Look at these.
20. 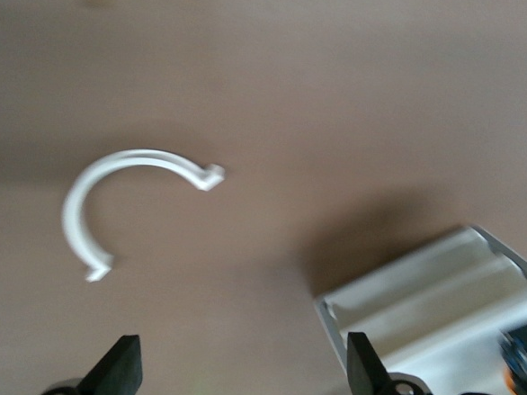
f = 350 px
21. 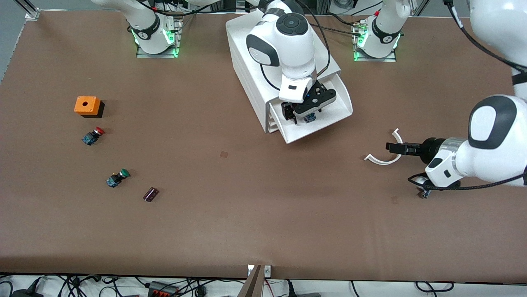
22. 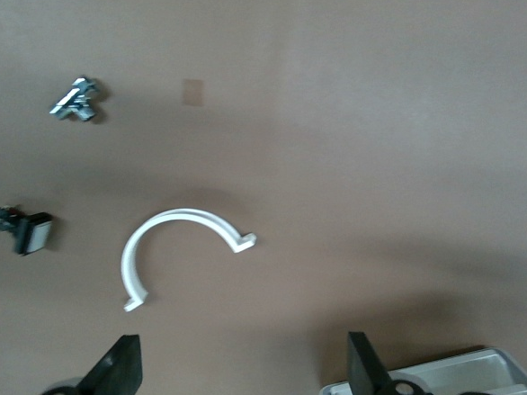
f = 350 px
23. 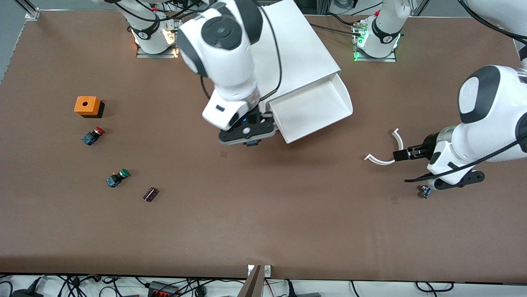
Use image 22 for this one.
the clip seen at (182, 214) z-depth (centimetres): 43.7
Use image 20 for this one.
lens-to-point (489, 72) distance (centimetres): 41.2
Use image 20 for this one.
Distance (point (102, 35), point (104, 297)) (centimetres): 31.0
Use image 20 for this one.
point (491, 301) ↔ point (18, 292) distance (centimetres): 61.3
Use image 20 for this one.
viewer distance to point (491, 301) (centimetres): 47.0
